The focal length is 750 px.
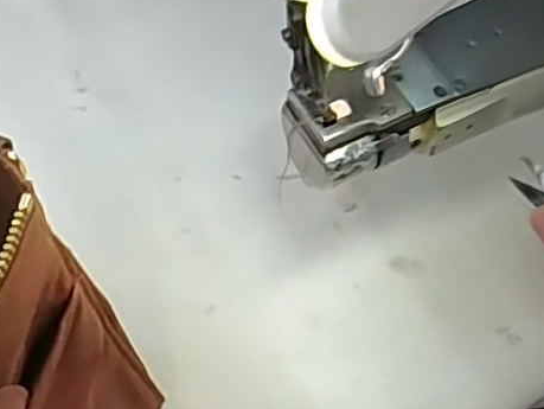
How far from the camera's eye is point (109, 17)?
535 mm

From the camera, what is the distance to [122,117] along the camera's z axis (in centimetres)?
50.5

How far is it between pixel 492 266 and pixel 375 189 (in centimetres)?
8.5

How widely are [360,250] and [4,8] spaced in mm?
311

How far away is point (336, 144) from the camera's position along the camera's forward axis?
32.0 cm

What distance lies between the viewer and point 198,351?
41.9 centimetres

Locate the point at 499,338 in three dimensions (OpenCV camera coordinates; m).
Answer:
(0.130, 0.076, 0.416)

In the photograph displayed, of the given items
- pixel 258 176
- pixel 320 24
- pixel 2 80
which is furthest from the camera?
pixel 2 80

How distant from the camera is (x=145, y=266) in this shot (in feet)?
1.47

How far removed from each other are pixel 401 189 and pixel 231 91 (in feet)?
0.43

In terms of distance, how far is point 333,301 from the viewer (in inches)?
17.19

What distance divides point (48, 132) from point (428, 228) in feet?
0.84

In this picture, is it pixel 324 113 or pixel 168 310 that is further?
pixel 168 310

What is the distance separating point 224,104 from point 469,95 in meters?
0.20

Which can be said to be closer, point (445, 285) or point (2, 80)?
point (445, 285)

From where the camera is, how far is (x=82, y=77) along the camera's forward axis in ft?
1.70

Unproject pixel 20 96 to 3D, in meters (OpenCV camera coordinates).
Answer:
(-0.169, -0.072, 0.517)

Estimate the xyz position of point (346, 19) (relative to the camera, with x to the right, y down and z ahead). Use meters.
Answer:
(0.019, -0.047, 0.189)

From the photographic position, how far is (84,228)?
0.46m

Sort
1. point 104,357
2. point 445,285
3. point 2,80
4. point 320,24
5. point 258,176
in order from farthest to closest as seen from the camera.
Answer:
point 2,80 → point 258,176 → point 445,285 → point 104,357 → point 320,24

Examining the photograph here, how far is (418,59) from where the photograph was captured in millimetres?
339

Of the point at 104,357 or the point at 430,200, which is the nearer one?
the point at 104,357

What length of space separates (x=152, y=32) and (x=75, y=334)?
29.5 centimetres
